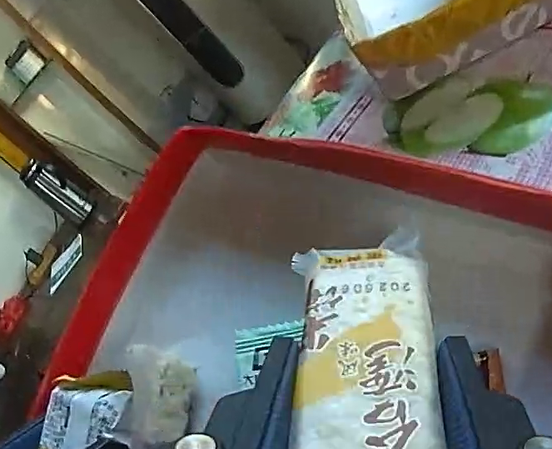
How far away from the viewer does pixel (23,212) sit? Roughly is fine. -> Relative to the camera, pixel (23,212) sits at a depth of 184 cm.
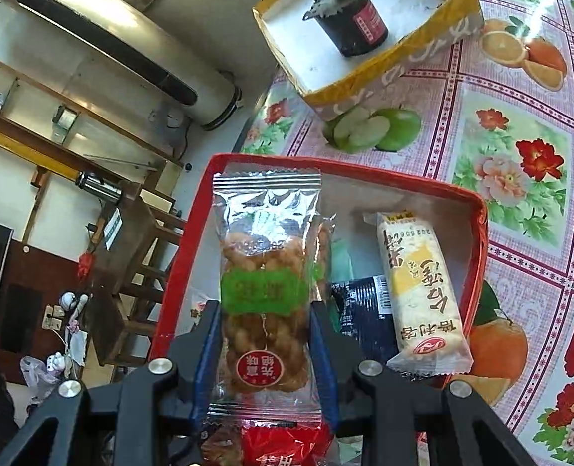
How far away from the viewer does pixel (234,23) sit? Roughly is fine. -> Relative to the camera, pixel (234,23) sits at a depth of 140 cm.
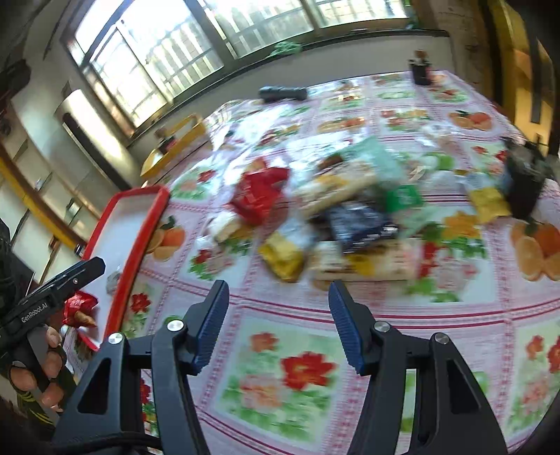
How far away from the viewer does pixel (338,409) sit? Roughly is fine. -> Relative to the camera, pixel (338,409) sits at a depth of 11 cm.
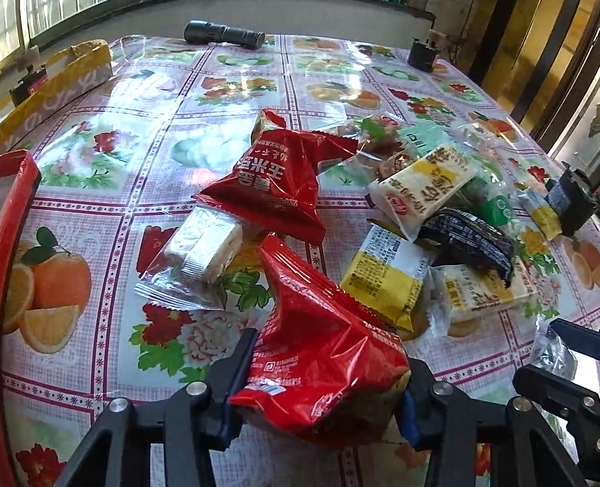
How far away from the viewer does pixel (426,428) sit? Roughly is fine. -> Relative to the camera, pixel (426,428) sits at a depth of 6 cm.
